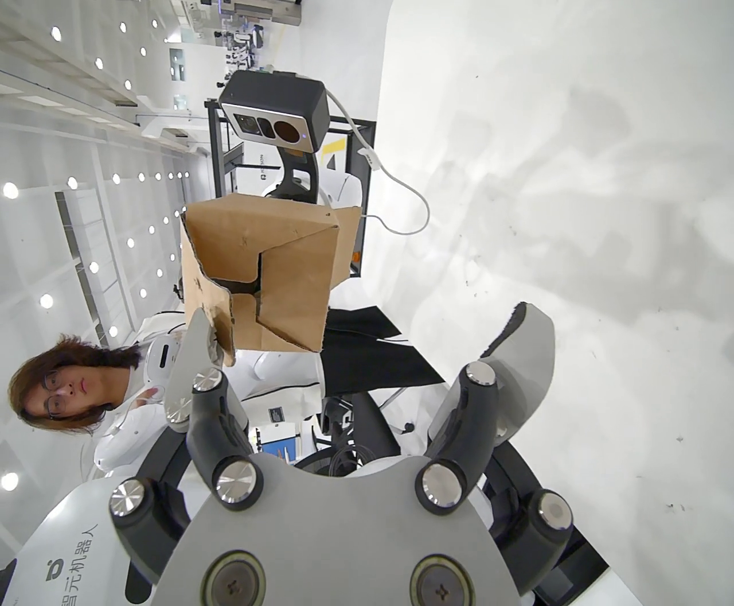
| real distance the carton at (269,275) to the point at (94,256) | 200.3 inches |
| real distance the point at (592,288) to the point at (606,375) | 3.0 inches |
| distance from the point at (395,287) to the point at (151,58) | 252.1 inches |
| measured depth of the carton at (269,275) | 5.8 inches |
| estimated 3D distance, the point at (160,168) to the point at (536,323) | 266.4 inches |
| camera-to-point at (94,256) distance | 148.6 inches |
